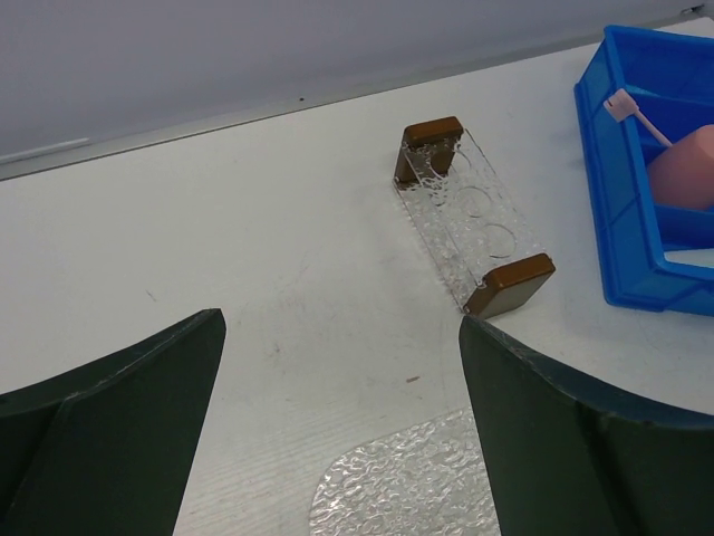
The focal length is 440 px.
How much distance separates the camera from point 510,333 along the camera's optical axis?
0.419 metres

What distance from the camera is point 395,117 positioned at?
549mm

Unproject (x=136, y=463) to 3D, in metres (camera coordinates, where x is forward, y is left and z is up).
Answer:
(0.093, 0.047, -0.041)

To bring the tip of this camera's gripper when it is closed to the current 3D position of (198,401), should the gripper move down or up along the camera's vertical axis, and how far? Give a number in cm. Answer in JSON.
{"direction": "down", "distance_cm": 2.0}

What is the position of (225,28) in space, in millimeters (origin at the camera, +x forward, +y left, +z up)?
(466, 138, 262)

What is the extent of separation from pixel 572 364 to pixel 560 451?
14.81 inches

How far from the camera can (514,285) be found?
35.9 centimetres

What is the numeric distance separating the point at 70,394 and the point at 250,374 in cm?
31.7

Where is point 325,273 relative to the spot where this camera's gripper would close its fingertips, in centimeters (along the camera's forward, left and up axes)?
(28.8, 2.4, 1.7)

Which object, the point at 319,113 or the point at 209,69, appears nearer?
the point at 209,69

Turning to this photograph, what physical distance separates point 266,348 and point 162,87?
329 mm

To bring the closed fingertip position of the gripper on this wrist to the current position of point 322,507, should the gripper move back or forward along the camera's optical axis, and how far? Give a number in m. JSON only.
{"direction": "forward", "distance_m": 0.190}

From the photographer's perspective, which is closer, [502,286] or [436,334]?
[502,286]

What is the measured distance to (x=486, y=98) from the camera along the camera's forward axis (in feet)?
1.890

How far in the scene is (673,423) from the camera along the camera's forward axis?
5.9 centimetres

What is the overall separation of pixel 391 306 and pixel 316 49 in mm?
332

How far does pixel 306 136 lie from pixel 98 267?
0.267m

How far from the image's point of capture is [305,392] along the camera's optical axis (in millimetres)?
381

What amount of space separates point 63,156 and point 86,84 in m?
0.092

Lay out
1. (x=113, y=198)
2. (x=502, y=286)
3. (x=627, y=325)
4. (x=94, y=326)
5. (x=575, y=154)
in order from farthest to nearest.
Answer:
(x=575, y=154)
(x=113, y=198)
(x=627, y=325)
(x=94, y=326)
(x=502, y=286)

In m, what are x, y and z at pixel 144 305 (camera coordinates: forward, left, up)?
(0.410, 0.197, -0.030)

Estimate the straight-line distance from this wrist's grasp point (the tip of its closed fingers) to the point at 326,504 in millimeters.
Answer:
252

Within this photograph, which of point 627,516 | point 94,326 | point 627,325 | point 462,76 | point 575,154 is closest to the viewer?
point 627,516

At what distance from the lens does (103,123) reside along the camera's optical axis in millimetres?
506

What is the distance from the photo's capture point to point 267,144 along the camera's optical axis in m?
0.514

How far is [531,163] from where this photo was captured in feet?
1.725

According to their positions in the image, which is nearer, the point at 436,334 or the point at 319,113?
the point at 436,334
